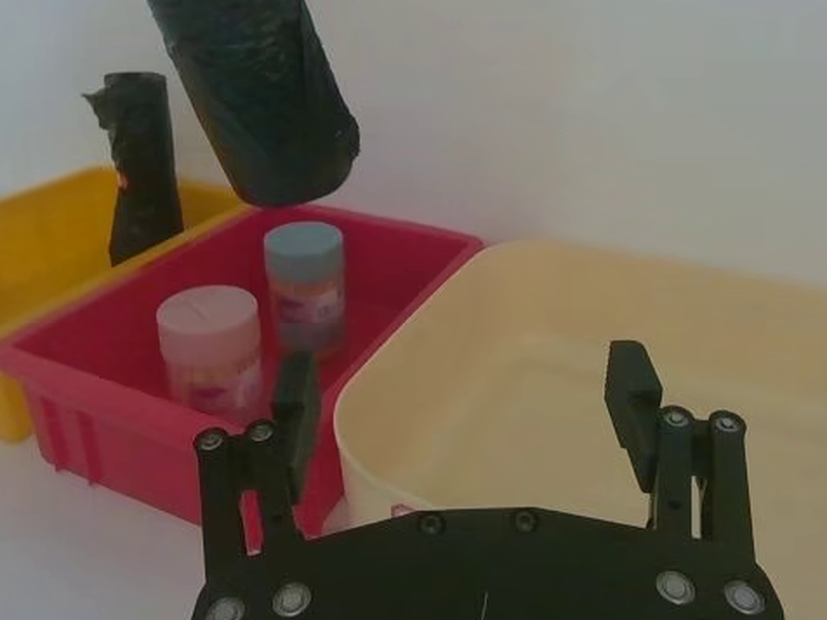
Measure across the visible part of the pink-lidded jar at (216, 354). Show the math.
Real span ~ 4.5 cm
Endpoints: (164, 357), (259, 352)
Span in the image = sqrt((259 - 164)**2 + (357 - 352)**2) = 95 px
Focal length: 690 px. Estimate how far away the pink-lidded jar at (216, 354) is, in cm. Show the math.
Depth = focal length * real span / span in the image = 690 * 4.5 / 95 = 32.7 cm
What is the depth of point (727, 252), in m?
0.405
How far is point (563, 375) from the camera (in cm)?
42.6
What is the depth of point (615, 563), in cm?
10.8
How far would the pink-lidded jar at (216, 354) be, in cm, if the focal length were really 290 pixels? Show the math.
Depth = focal length * real span / span in the image = 290 * 4.5 / 95 = 13.7 cm
